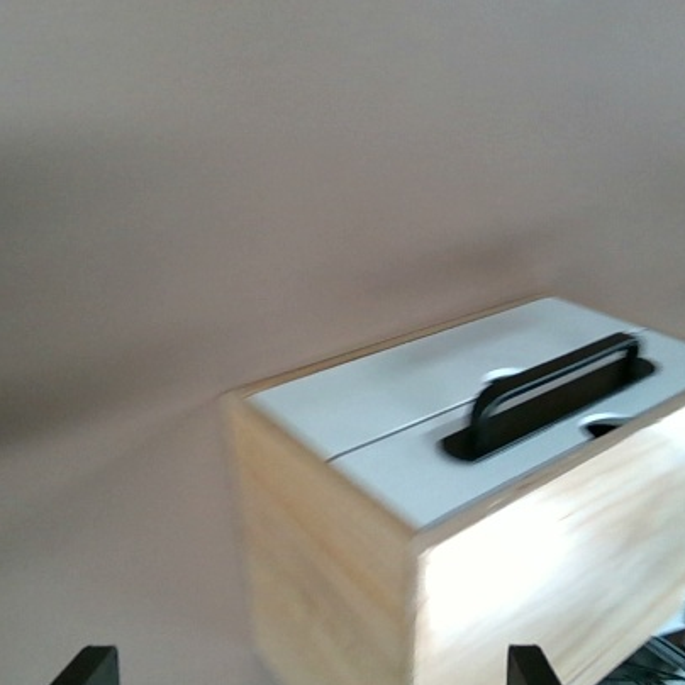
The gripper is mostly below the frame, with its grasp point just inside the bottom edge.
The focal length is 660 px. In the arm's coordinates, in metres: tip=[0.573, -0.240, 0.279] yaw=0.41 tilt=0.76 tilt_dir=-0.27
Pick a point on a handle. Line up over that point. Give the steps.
Handle: pixel (492, 428)
Spot straight below the gripper: (30, 318)
Gap right in the picture ≈ 0.208 m
Gap up in the picture ≈ -0.075 m
Picture right, in the arm's axes = (cos(yaw), sin(yaw)) = (cos(0.41), sin(0.41)) = (0.917, 0.399)
Picture up, in the arm's axes = (-sin(yaw), cos(yaw)) = (-0.399, 0.917)
Move = gap right × picture right + gap up × picture up = 0.208 × (0.917, 0.399) + (-0.075) × (-0.399, 0.917) = (0.221, 0.014) m
Goal = tip + move = (0.573, -0.240) + (0.221, 0.014) = (0.794, -0.226) m
Distance to move = √(0.221² + 0.014²) = 0.221 m
Lined up to begin with (within 0.02 m)? 0.221 ≥ 0.02, so no
